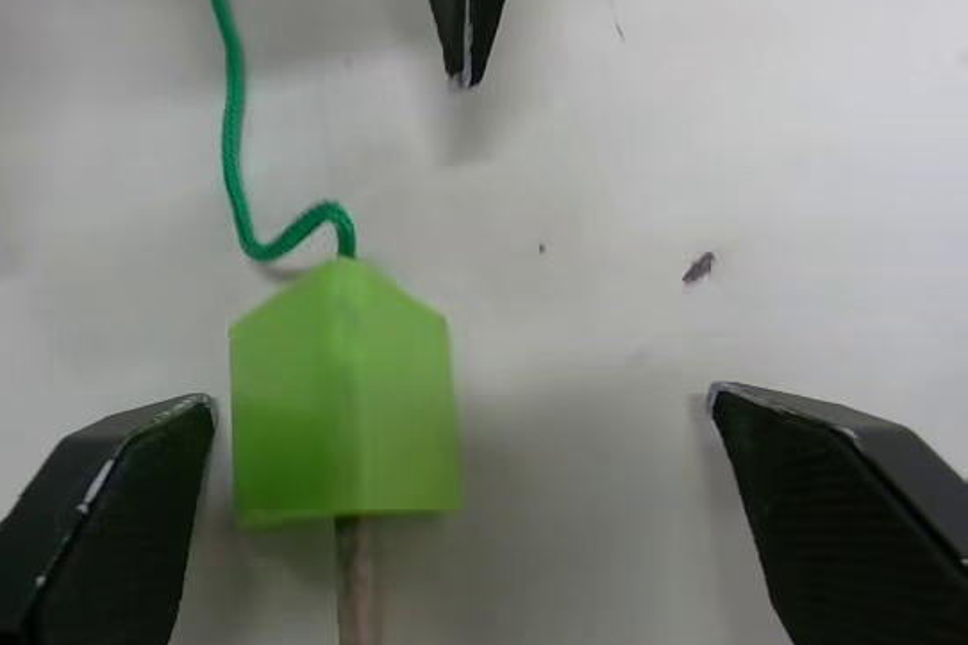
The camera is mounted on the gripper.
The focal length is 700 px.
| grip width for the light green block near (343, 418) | 3.1 cm. |
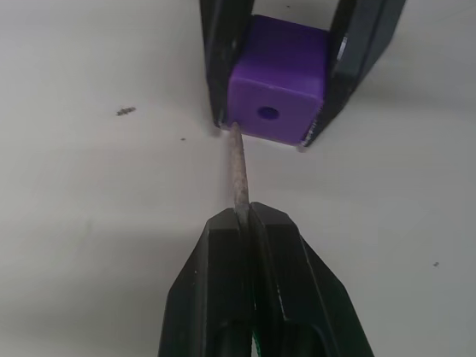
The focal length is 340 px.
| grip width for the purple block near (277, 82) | 2.7 cm. |
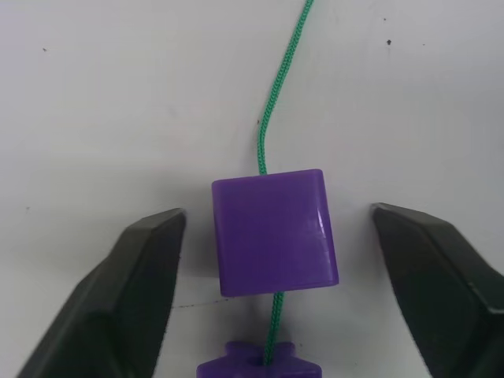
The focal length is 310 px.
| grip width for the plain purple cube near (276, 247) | 3.1 cm. |
